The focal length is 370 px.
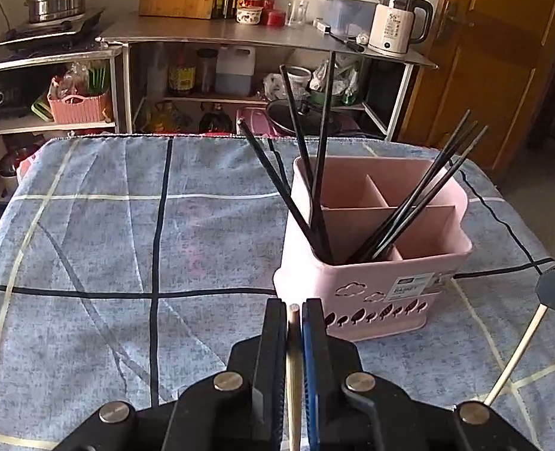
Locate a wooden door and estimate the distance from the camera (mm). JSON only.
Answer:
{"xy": [498, 23], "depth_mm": 1189}

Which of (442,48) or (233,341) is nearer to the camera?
(233,341)

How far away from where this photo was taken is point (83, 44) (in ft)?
3.26

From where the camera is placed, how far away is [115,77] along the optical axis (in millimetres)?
1053

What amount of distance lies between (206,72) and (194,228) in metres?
1.23

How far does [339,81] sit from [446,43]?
50.8cm

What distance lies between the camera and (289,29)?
1.31m

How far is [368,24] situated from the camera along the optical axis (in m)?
1.27

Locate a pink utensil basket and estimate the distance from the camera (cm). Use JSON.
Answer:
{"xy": [432, 267], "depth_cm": 28.1}

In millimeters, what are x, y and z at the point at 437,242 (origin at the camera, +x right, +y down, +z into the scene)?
(153, 17, 329)

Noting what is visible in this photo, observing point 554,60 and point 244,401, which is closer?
point 244,401

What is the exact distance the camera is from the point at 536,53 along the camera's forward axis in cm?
129.9

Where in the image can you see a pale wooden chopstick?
(294, 400)

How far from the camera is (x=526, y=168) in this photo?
2380 millimetres

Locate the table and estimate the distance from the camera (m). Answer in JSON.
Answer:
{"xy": [73, 249], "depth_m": 0.362}

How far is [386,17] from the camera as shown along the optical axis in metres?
1.09

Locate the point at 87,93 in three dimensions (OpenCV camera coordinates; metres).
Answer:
(-0.661, -0.445, 1.086)

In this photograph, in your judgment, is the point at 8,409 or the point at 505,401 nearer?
the point at 8,409

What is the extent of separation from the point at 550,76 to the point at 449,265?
184.9 centimetres

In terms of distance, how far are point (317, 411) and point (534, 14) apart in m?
1.87

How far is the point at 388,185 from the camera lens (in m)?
0.33
